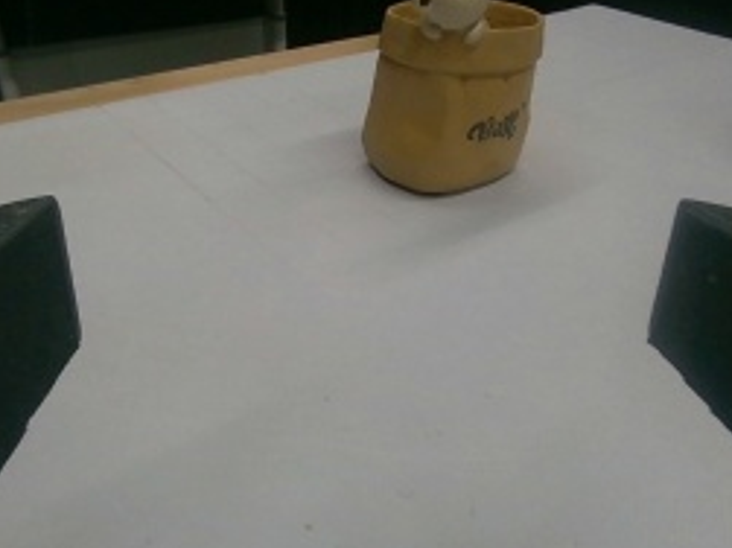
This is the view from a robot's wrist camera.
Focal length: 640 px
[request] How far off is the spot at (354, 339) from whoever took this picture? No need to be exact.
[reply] About 223 mm.
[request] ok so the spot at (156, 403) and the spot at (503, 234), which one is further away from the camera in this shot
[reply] The spot at (503, 234).
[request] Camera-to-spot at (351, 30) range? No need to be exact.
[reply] About 2356 mm.
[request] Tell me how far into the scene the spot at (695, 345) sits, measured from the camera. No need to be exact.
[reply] About 94 mm.
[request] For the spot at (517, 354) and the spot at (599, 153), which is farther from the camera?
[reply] The spot at (599, 153).
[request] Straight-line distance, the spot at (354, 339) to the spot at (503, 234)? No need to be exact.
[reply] About 100 mm.
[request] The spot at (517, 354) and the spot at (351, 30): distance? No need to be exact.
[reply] About 2335 mm.
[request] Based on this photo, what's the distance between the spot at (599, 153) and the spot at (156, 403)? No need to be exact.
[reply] About 284 mm.
